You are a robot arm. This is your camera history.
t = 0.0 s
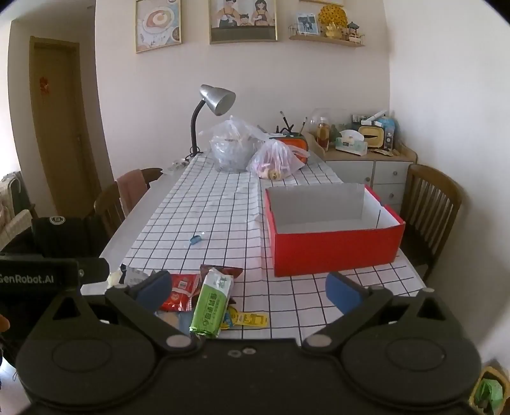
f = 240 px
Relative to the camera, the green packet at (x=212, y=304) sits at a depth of 36 centimeters.
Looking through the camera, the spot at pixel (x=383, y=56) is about 109 centimeters away.
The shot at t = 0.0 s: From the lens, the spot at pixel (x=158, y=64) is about 108 centimeters away.
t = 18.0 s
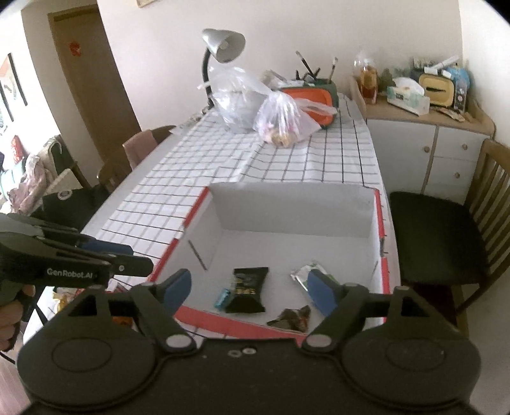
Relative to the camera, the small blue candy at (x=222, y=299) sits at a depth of 34 centimeters.
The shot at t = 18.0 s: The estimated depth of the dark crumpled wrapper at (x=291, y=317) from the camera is 28 centimeters.
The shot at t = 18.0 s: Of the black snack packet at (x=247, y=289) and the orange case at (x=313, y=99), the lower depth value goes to the black snack packet.
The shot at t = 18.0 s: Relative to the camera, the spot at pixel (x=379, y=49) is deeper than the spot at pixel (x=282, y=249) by 33 centimeters.
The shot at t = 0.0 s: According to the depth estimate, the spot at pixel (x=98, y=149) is 239 centimeters from the camera.
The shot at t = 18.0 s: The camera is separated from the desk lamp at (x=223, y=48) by 68 centimeters.
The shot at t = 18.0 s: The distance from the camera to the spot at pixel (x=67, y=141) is 162 centimeters.
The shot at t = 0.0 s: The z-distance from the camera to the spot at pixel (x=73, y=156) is 204 centimeters.
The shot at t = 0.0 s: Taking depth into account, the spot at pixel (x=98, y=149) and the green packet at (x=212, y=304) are 289 centimeters apart.
